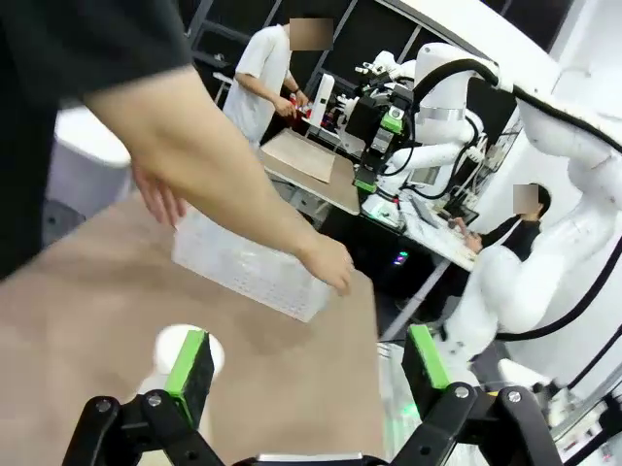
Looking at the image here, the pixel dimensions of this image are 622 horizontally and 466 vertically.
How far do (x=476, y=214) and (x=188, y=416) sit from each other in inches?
176.85

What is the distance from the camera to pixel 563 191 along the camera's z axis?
2.83m

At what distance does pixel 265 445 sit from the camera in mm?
376

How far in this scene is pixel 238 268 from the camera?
581 millimetres

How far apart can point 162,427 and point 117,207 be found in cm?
66.6

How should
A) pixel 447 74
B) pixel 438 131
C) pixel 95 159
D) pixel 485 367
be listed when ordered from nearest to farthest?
pixel 447 74 → pixel 438 131 → pixel 95 159 → pixel 485 367

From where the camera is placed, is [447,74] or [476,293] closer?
[447,74]

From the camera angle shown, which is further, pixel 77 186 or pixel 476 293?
pixel 77 186

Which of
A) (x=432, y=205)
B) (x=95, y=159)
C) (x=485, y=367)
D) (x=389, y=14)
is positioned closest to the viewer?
(x=95, y=159)

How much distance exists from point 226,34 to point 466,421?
524.0 cm

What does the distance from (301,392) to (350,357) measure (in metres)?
0.14

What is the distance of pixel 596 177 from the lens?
0.50m

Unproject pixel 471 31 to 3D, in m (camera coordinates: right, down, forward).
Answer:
(2.038, -2.619, 3.557)

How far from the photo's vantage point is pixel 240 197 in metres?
0.39

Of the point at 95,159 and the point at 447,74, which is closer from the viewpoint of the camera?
the point at 447,74

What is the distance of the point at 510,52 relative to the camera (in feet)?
11.77

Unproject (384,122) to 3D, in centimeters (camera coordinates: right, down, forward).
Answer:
(8.5, -13.3, 38.1)

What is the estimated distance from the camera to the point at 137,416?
0.309 feet

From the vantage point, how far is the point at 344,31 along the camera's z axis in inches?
158.27

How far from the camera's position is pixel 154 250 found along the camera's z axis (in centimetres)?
58.9

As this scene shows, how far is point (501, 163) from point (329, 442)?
455.7 centimetres

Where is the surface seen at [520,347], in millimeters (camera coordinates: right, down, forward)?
(1826, 938, 2576)

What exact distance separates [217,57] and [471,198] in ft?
13.03
